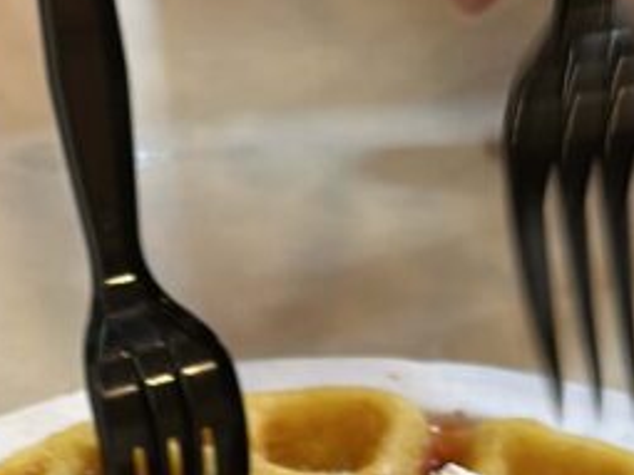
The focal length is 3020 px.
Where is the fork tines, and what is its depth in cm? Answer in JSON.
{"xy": [607, 150], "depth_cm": 48.0}
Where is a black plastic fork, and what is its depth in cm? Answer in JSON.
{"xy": [90, 113], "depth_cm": 46.7}
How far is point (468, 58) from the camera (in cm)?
62.1
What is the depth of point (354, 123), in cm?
61.1
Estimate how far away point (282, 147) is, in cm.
60.5
